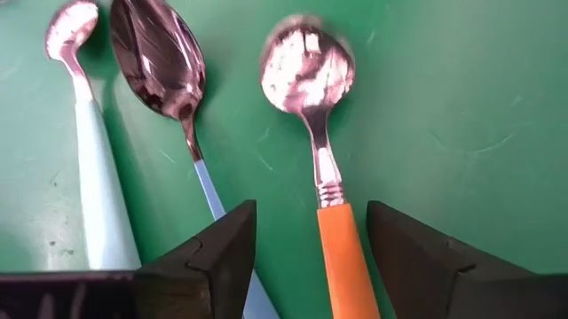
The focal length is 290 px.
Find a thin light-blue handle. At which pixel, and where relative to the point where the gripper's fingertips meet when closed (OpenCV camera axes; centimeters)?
(209,189), offset (-4.4, -0.7, 1.8)

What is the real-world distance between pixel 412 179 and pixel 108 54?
175 millimetres

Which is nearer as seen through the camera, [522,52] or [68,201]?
[522,52]

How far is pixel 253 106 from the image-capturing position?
5.27 inches

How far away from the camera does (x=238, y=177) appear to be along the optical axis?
128 mm

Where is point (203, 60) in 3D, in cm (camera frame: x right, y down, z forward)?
(-4.0, -4.9, 13.7)

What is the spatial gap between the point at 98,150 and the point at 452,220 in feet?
0.531

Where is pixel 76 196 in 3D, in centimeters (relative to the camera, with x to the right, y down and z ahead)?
(-10.8, 1.8, 14.6)

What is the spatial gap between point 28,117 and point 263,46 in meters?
0.144

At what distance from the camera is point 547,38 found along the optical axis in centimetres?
11.2

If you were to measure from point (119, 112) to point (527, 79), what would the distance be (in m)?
0.188

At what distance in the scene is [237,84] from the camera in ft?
0.454

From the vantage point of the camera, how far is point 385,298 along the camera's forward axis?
0.104 metres

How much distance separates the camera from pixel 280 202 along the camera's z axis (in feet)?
0.397

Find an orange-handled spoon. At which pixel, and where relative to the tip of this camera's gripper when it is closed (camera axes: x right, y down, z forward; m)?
[342, 257], offset (0.009, 0.014, -0.009)

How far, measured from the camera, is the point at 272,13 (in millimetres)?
143

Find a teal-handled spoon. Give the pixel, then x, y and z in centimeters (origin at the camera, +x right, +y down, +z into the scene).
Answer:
[76, 35], at (-12.2, -7.3, 16.5)

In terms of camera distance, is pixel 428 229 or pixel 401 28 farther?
pixel 401 28

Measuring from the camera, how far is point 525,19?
0.378ft

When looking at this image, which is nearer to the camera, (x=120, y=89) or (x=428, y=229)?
(x=428, y=229)
